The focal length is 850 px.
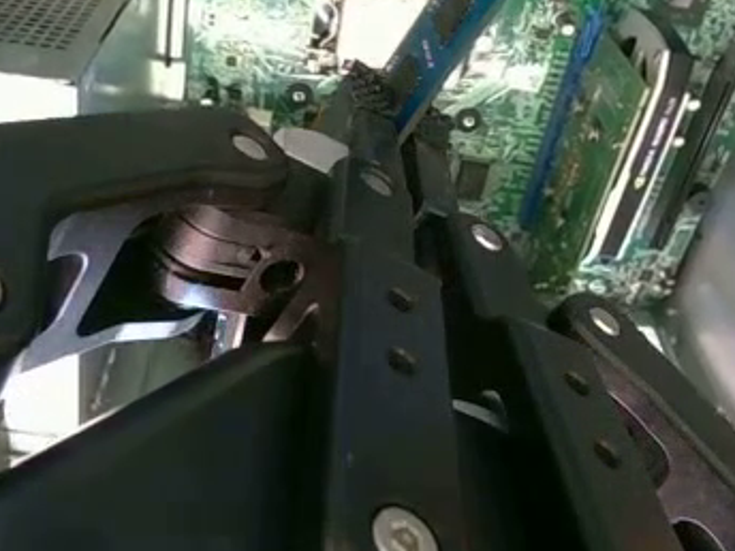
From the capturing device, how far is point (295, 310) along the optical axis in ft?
0.334

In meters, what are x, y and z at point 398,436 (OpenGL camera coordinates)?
(0.003, -0.014, -0.075)

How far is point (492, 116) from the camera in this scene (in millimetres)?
367

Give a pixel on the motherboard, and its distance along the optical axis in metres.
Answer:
(535, 90), 0.360 metres

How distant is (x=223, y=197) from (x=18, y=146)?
1.15 inches

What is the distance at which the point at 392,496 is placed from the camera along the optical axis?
2.73 inches

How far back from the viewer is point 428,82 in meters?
0.151

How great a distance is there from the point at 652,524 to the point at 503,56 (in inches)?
11.52

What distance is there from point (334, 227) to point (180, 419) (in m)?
0.043

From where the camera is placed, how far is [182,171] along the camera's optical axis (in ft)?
0.335

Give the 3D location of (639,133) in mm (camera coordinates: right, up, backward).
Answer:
(94, 49, -295)

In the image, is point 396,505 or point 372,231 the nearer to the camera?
point 396,505

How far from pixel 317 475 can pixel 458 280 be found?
0.052 meters

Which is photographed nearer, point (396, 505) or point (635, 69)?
point (396, 505)

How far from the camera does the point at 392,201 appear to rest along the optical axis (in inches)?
4.88

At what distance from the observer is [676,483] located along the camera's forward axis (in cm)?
10.5

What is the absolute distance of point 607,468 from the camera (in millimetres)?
85

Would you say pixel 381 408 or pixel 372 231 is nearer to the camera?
pixel 381 408
